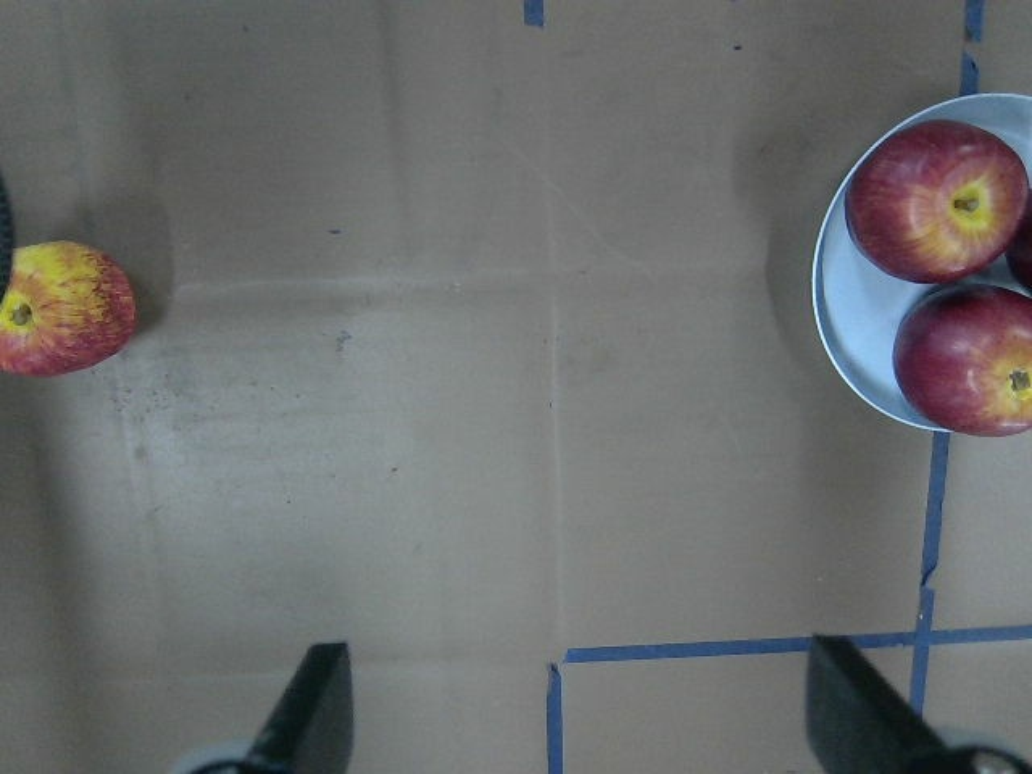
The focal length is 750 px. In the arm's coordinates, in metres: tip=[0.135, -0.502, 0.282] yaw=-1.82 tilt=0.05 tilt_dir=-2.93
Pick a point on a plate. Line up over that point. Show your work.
Plate: pixel (861, 305)
Spot straight below the gripper: (532, 417)
Error right in the image ≈ 0.186 m
Error up in the image ≈ 0.060 m
Image right, in the arm's axes = (cos(yaw), sin(yaw)) = (cos(-1.82), sin(-1.82)) = (-0.247, -0.969)
Image up, in the arm's axes = (-sin(yaw), cos(yaw)) = (0.969, -0.247)
Move = error right × image right + error up × image up = 0.186 × (-0.247, -0.969) + 0.060 × (0.969, -0.247) = (0.012, -0.195) m
New position = tip + move = (0.135, -0.502) + (0.012, -0.195) = (0.147, -0.697) m
Length of the move = √(0.012² + (-0.195)²) = 0.195 m
Lined up to begin with (within 0.02 m)? 0.195 ≥ 0.02, so no
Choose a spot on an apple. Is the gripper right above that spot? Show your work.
Apple: pixel (937, 197)
Spot straight below the gripper: (532, 417)
Error right in the image ≈ 0.188 m
Error up in the image ≈ 0.112 m
Image right, in the arm's axes = (cos(yaw), sin(yaw)) = (cos(-1.82), sin(-1.82)) = (-0.247, -0.969)
Image up, in the arm's axes = (-sin(yaw), cos(yaw)) = (0.969, -0.247)
Move = error right × image right + error up × image up = 0.188 × (-0.247, -0.969) + 0.112 × (0.969, -0.247) = (0.062, -0.210) m
New position = tip + move = (0.135, -0.502) + (0.062, -0.210) = (0.197, -0.712) m
Length of the move = √(0.062² + (-0.210)²) = 0.219 m
Lined up (within 0.02 m)? 0.219 ≥ 0.02, so no
